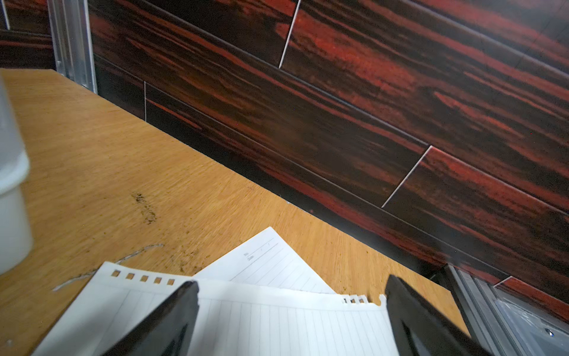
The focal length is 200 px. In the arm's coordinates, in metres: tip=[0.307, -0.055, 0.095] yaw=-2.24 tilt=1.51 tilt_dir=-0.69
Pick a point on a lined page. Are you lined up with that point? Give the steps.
Lined page: pixel (277, 324)
Going straight down, the gripper lands: below the image
Error right in the image ≈ 0.022 m
Error up in the image ≈ 0.027 m
Image right, in the arm's axes = (cos(yaw), sin(yaw)) = (cos(-2.24), sin(-2.24)) = (-0.620, -0.784)
Image up, in the arm's axes = (-sin(yaw), cos(yaw)) = (0.784, -0.620)
Move = error right · image right + error up · image up = 0.022 · (-0.620, -0.784) + 0.027 · (0.784, -0.620) = (0.008, -0.034) m
Goal = tip + move = (0.307, -0.055) + (0.008, -0.034) = (0.315, -0.089) m
Distance to move = √(0.008² + (-0.034)²) = 0.035 m
Lined up (within 0.02 m)? 0.035 ≥ 0.02, so no
